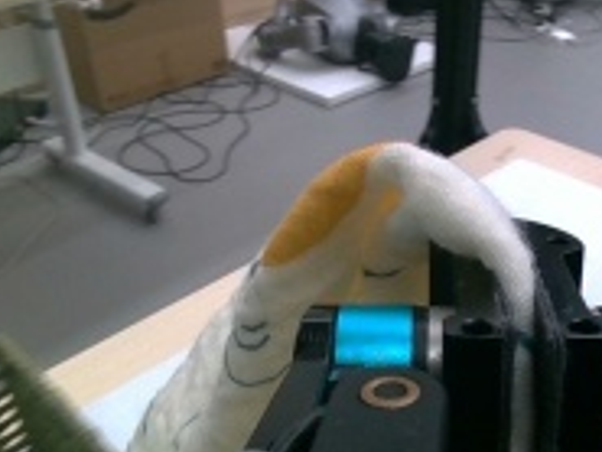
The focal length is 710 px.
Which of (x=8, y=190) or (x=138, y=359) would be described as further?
(x=8, y=190)

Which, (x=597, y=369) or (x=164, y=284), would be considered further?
(x=164, y=284)

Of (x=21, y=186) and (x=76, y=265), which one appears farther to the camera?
(x=21, y=186)

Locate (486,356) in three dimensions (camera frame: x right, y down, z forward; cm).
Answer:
(2.1, 1.5, 7.7)

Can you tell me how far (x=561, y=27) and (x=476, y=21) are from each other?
1782mm

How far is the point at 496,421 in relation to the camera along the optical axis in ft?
0.26

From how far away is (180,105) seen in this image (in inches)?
99.85

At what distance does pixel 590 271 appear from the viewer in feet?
1.92

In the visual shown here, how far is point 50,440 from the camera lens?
382 millimetres

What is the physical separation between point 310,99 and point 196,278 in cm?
103.4

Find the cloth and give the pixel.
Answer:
[369, 226]

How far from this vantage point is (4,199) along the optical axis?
2.05 m

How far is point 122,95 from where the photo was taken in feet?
8.30

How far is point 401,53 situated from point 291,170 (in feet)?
2.40

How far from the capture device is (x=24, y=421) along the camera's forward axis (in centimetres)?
40.8

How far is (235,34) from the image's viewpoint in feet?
9.64

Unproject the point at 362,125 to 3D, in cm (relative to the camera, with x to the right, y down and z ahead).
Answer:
(21.3, -33.3, 235.1)

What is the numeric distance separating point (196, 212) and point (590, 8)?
2413 mm
